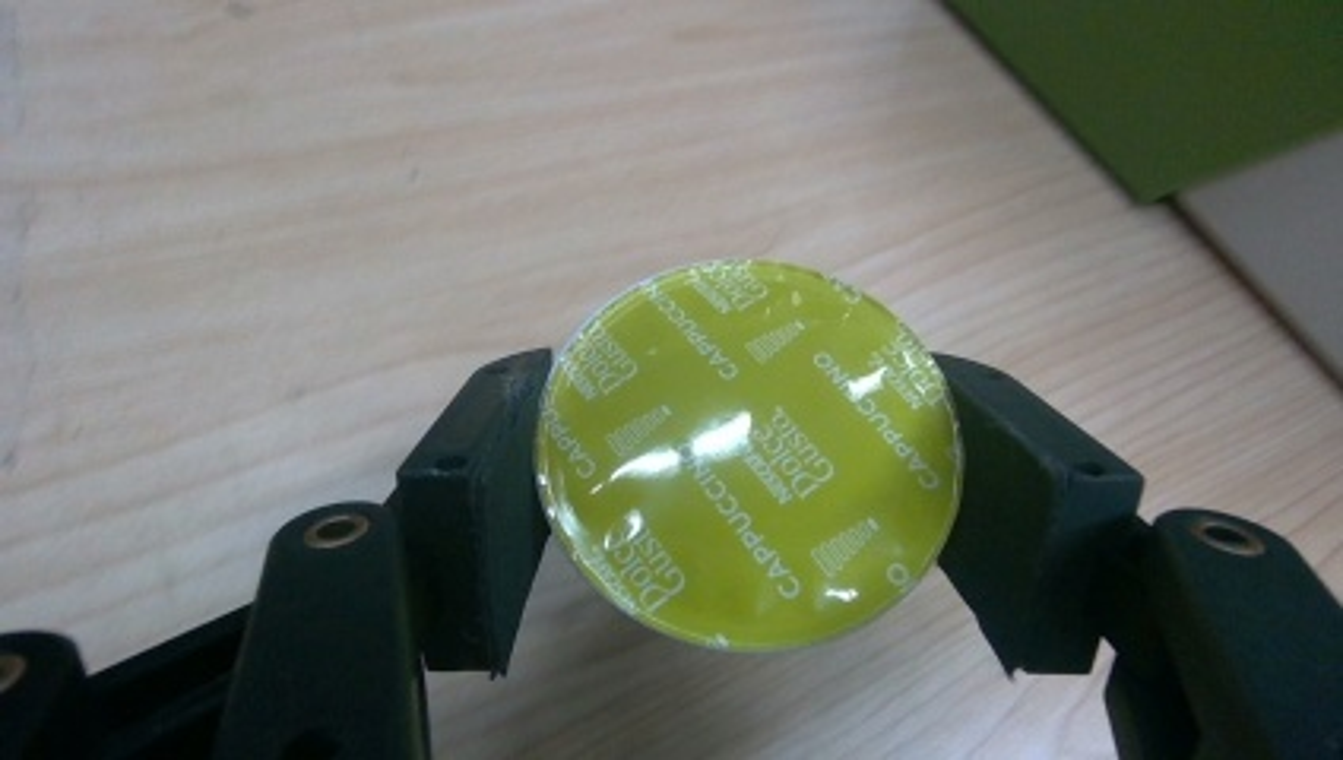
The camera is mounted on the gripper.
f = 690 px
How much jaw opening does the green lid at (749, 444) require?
I'd put it at 5.2 cm.
